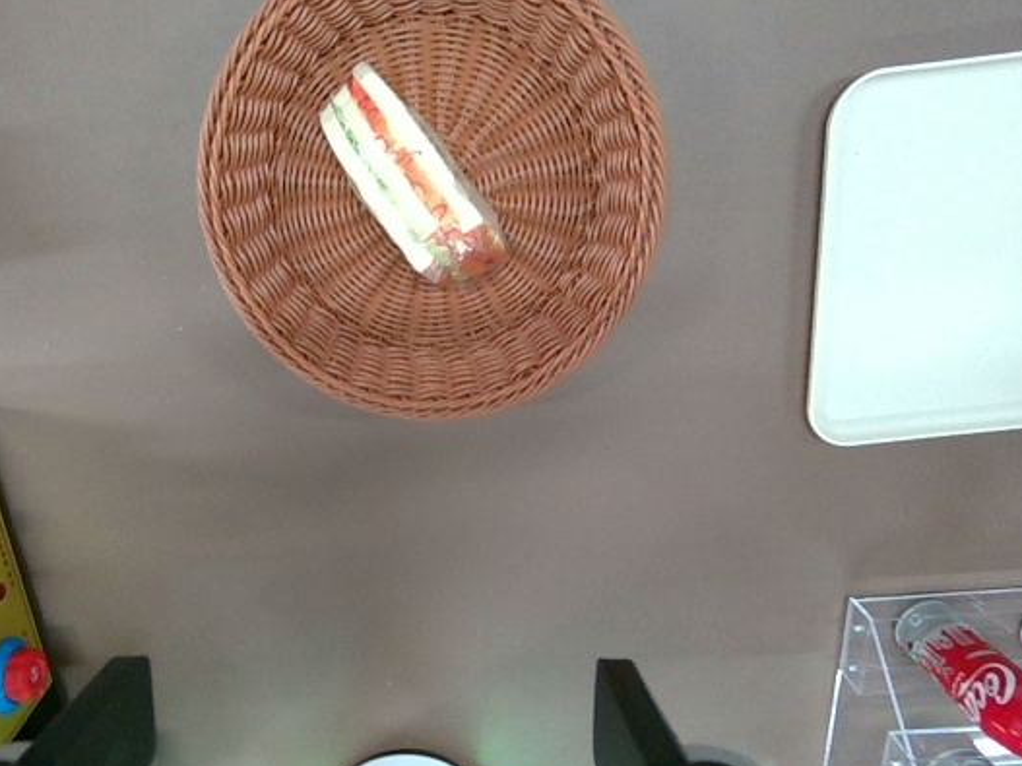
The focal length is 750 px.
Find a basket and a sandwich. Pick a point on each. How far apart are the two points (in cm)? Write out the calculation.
Basket: pixel (278, 266), depth ≈ 52.1 cm
Sandwich: pixel (408, 171), depth ≈ 42.4 cm
Gap across the image ≈ 9.9 cm
Depth gap = 52.1 − 42.4 = 9.7 cm
Total distance = √(gap across the image² + depth gap²) = √(9.9² + 9.7²) = 13.9 cm
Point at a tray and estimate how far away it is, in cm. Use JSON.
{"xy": [935, 245], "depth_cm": 53.0}
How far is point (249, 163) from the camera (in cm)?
48.8
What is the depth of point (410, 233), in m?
0.41
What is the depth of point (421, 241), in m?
0.41
